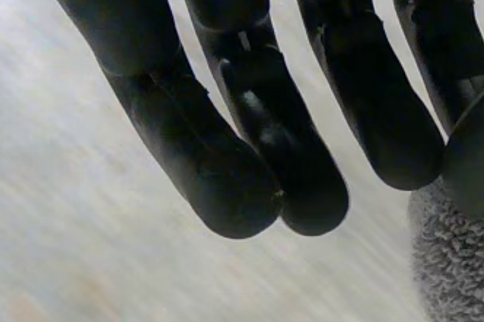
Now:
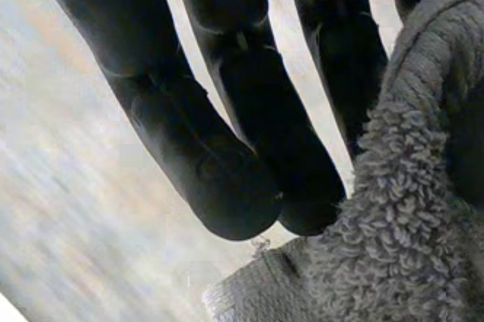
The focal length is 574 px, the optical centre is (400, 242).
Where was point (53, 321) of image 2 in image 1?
out of view
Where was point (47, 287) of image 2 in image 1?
out of view
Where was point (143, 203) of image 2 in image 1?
out of view
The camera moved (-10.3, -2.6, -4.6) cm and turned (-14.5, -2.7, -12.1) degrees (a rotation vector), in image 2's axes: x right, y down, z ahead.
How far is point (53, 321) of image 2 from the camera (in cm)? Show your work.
Same point in image 1: out of view, so can't triangulate
Estimated depth ≈ 62.9 cm
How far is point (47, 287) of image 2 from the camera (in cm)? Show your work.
Same point in image 1: out of view, so can't triangulate
Estimated depth ≈ 62.4 cm
